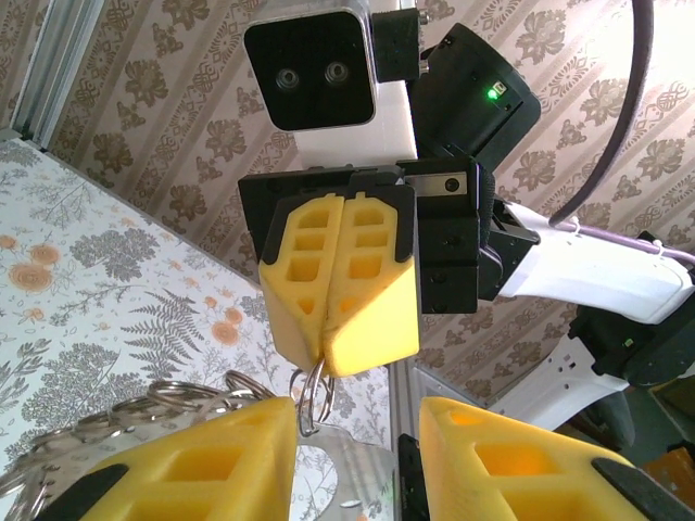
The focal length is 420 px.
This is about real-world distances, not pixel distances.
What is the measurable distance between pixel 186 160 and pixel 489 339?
65.8 centimetres

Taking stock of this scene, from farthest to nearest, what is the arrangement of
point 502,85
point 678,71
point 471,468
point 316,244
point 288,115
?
1. point 678,71
2. point 502,85
3. point 288,115
4. point 316,244
5. point 471,468

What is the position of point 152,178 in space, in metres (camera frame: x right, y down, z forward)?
(-0.338, -0.141, 0.715)

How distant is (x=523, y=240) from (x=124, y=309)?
468 mm

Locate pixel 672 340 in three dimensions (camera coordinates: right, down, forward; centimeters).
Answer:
(28.6, 7.0, 37.2)

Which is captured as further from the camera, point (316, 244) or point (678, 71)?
point (678, 71)

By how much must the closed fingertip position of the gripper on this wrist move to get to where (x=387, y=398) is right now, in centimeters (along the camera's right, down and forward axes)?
(6.0, 20.4, 63.9)

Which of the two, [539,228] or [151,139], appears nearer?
[539,228]

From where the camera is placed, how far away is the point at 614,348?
0.411 metres

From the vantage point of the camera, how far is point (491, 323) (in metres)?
0.833

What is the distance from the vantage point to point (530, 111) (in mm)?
238

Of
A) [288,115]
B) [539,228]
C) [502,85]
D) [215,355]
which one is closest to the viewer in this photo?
[288,115]

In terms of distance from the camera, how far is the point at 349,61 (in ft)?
0.481

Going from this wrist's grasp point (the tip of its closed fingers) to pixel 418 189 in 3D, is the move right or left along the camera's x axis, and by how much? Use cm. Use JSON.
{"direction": "right", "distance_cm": 2.7}

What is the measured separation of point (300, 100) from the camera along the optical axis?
0.159m

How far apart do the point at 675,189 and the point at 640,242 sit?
1.454 ft

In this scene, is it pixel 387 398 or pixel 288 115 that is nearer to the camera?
pixel 288 115

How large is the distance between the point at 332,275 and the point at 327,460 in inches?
19.61

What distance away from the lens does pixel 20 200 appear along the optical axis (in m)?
0.536

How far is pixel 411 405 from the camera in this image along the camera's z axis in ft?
2.487

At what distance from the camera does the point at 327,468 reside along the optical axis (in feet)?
1.789

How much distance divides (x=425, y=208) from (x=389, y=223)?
0.046 metres

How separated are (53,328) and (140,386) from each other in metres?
0.110

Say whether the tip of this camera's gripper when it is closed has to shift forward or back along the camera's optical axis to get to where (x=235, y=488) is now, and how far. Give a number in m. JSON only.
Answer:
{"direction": "back", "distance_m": 0.035}

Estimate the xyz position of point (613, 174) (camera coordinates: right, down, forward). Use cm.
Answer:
(42.3, -14.1, 67.7)

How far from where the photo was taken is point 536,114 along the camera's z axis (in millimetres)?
242

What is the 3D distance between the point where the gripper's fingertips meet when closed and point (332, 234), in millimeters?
65
